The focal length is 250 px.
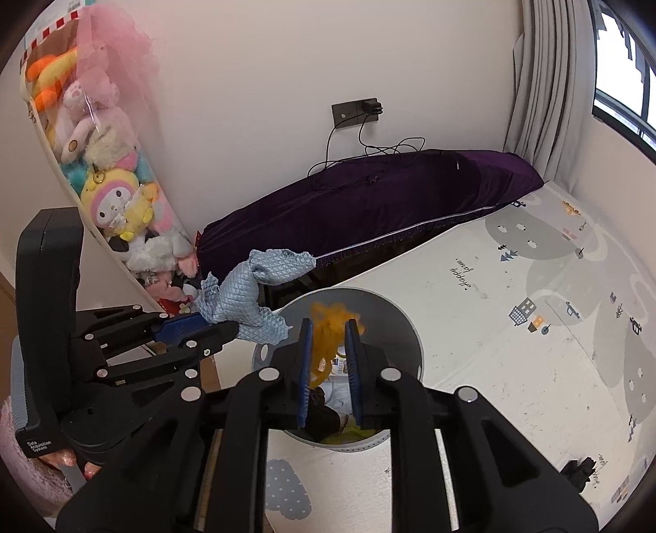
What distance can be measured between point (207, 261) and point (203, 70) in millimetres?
573

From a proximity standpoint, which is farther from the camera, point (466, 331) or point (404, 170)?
point (404, 170)

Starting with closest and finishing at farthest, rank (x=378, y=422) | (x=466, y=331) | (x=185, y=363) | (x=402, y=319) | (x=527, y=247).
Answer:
(x=378, y=422) → (x=185, y=363) → (x=402, y=319) → (x=466, y=331) → (x=527, y=247)

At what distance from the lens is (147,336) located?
143 mm

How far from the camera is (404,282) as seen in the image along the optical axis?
681 mm

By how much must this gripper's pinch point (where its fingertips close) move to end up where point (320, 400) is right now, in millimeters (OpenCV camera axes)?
(-18, 243, 331)

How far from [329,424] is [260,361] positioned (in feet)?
0.732

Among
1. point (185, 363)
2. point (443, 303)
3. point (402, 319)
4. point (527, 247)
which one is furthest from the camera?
point (527, 247)

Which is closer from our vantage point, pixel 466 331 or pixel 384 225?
pixel 466 331

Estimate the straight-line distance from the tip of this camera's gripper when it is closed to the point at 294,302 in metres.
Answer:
0.234

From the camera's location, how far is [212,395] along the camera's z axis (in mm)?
71

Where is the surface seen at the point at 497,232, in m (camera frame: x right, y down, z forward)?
(0.603, -0.108, 0.748)

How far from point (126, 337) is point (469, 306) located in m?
0.694

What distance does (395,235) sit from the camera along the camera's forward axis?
30.48 inches

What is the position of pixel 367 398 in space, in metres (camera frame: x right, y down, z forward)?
(0.013, 0.044, 0.073)

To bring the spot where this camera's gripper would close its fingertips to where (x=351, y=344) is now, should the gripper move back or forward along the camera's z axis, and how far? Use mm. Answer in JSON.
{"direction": "back", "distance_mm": 28}

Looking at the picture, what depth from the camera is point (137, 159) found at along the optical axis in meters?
0.447

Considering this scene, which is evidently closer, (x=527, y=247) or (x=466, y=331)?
(x=466, y=331)

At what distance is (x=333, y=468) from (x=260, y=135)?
2.962 ft

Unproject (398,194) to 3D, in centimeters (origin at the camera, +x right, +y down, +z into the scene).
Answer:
(21.5, -20.9, 73.2)

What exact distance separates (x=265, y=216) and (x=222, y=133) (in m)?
0.301

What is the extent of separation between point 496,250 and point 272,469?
0.880 m

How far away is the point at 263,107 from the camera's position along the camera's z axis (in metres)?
0.638

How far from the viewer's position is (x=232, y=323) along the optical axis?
16.5 centimetres

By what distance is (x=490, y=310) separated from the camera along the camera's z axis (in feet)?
1.855

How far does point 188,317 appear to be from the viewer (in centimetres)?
16.0

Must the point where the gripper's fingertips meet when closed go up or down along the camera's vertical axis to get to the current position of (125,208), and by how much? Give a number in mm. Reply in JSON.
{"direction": "up", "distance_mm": 165}
